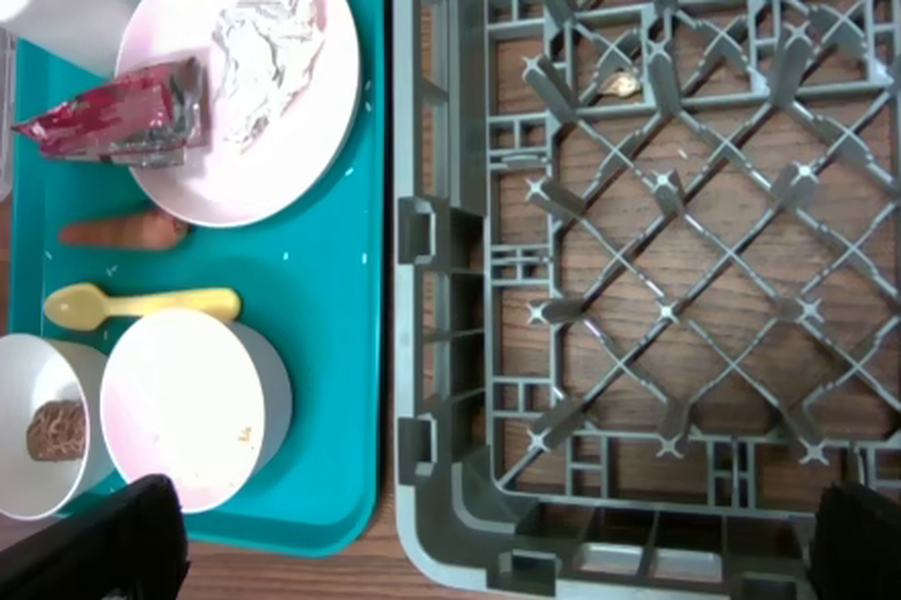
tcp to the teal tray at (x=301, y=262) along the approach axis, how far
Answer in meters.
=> ~0.309 meters
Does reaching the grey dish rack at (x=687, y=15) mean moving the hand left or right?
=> right
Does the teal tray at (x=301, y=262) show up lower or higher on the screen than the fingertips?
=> higher
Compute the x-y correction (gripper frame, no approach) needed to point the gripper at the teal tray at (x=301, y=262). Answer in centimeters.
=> left 12.5 centimeters, down 9.7 centimeters
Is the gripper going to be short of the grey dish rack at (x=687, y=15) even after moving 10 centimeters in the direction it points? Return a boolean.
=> true
